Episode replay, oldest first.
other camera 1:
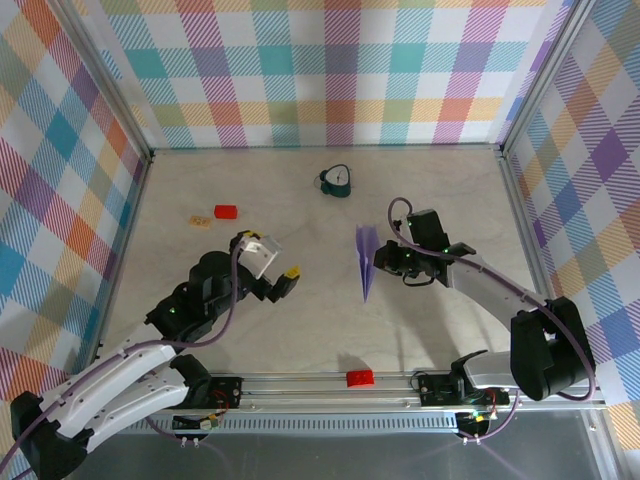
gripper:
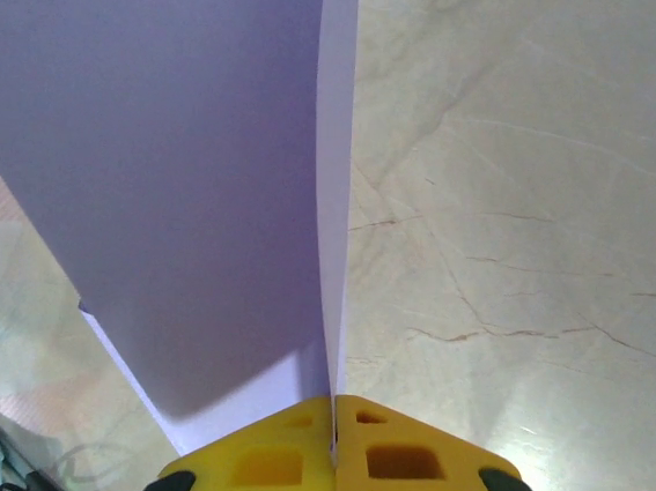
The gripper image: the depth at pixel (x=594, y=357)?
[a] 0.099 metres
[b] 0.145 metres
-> b
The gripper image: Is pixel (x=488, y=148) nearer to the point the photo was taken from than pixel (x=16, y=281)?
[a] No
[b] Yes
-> b
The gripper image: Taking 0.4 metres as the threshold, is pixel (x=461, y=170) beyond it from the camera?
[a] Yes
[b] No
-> b
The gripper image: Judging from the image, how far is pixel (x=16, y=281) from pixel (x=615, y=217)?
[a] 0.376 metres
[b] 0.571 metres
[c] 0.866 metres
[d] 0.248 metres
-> b
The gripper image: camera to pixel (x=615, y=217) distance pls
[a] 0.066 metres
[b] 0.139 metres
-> b
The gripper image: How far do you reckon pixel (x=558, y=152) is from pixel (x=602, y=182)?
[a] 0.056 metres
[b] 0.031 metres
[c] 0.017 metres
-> c
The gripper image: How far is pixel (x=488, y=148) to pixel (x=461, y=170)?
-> 0.013 metres
